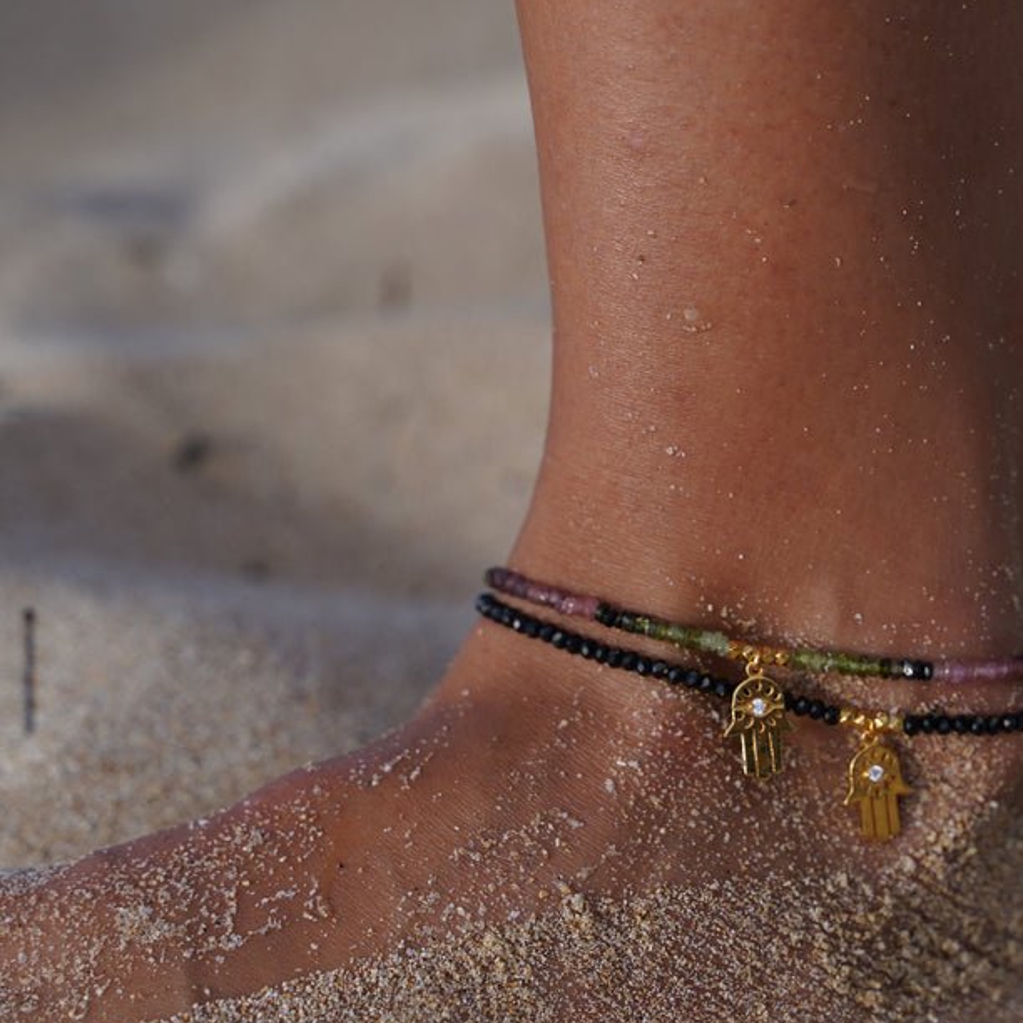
Measured in 3D, the distance from the small hamsa pendant at column 759, row 724 to the anklet at column 873, row 729 is 2 cm.
The anklet at column 873, row 729 is at a depth of 32 cm.
Depth comparison of pixel column 40, row 729 and the small hamsa pendant at column 759, row 724: the farther is pixel column 40, row 729.
The camera is separated from pixel column 567, row 600 by 32 cm.
Pixel column 659, row 545 has a depth from the camera of 31 cm.
The distance between the lens and pixel column 637, row 447 is 31 cm.
The distance from pixel column 637, row 447 to pixel column 40, row 729 is 12 cm.
